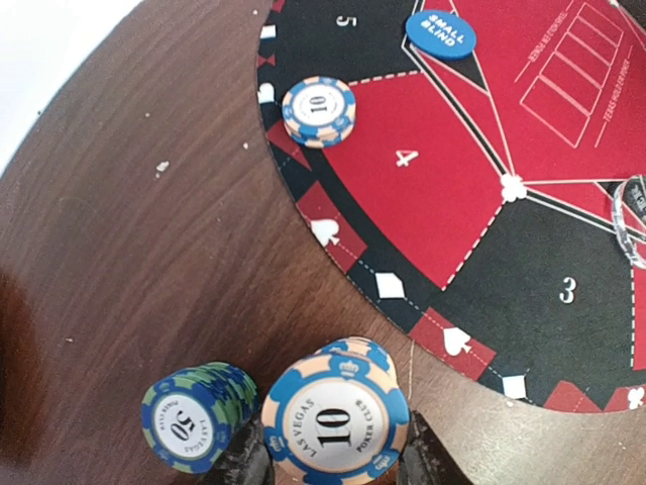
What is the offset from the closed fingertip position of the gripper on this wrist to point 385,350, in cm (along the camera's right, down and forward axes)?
(2.4, -0.7, 6.3)

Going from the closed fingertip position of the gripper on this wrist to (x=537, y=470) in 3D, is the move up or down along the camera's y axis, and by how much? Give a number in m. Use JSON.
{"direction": "down", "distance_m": 0.066}

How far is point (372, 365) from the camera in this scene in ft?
0.278

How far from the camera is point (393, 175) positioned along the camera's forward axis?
17.2 centimetres

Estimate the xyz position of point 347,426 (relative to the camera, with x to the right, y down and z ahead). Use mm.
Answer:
(4, 46, 82)

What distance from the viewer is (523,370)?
147 mm

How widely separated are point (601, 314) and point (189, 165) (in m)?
0.254

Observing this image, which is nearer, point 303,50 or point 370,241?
point 370,241

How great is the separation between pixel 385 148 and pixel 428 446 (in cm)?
14.7

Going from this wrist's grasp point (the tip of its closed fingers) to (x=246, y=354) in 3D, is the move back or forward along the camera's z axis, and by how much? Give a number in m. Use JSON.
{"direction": "forward", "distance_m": 0.068}

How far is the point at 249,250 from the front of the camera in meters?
0.172

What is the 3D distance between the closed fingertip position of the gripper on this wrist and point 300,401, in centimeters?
1.9

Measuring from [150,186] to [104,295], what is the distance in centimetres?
7.2

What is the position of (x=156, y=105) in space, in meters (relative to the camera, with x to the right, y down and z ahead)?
(-0.120, -0.101, 0.197)

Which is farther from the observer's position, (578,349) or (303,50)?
(303,50)

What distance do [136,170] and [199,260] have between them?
7.9 cm

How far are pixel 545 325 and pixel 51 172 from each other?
346 mm

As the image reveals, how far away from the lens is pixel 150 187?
184mm

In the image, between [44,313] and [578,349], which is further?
[44,313]

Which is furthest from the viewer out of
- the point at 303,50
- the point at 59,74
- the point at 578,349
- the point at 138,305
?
the point at 59,74

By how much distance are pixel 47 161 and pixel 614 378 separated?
42.0cm

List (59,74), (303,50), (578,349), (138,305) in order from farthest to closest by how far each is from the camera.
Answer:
(59,74)
(303,50)
(138,305)
(578,349)

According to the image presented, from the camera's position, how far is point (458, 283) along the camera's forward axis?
0.520 feet

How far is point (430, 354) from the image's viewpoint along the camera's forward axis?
0.509 feet

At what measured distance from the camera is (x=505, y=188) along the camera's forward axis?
16.6 centimetres

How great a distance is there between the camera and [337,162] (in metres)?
0.175

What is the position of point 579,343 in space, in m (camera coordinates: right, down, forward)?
(0.134, 0.049, 0.147)
